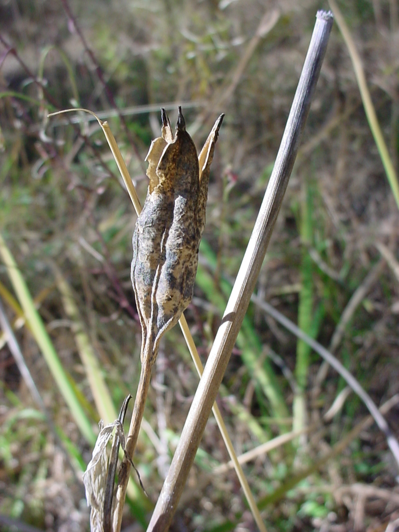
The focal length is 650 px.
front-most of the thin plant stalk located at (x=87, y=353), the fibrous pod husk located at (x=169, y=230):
the fibrous pod husk
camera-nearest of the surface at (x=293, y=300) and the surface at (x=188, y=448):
the surface at (x=188, y=448)
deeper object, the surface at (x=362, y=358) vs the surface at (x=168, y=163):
the surface at (x=362, y=358)
